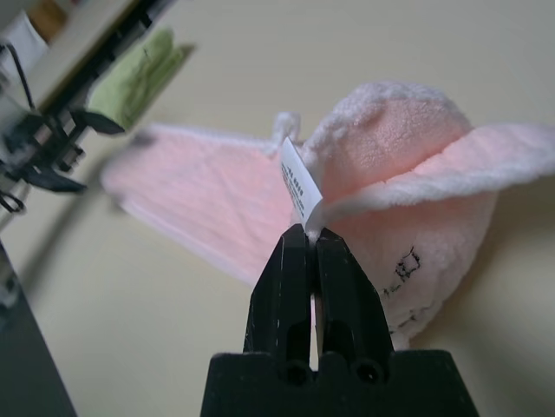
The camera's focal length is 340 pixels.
How far off is the spot at pixel (251,63) from whoever took this picture?
[A] 8.4 inches
[B] 11.9 inches
[C] 16.9 inches
C
From where this photo was taken, how far away is the spot at pixel (149,296)?
[A] 11.5 inches
[B] 7.0 inches
A
Distance of the spot at pixel (308,206) from the lens?
[A] 4.6 inches
[B] 2.9 inches
A
Of the spot at pixel (36,180) and the spot at pixel (348,141), which lies nearer to the camera?
[A] the spot at pixel (348,141)
[B] the spot at pixel (36,180)
A
Tell me the distance from the viewpoint to the spot at pixel (394,128).
[A] 5.9 inches
[B] 3.0 inches
A
